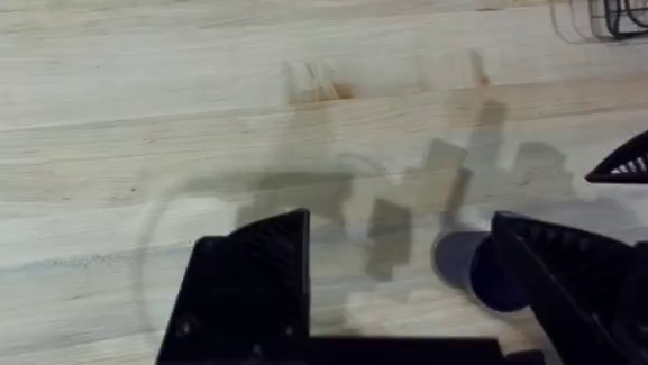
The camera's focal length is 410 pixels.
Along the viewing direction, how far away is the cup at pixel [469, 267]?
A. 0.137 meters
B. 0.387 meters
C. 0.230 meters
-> B
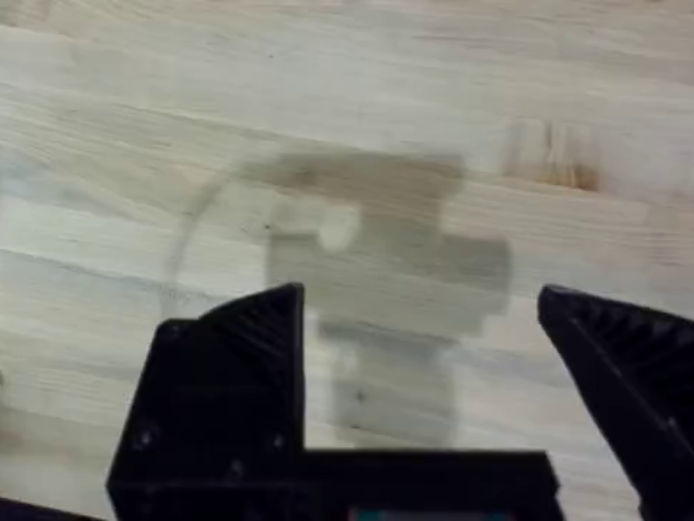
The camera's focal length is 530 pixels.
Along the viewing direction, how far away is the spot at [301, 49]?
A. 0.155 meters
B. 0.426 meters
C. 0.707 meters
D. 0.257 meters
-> B
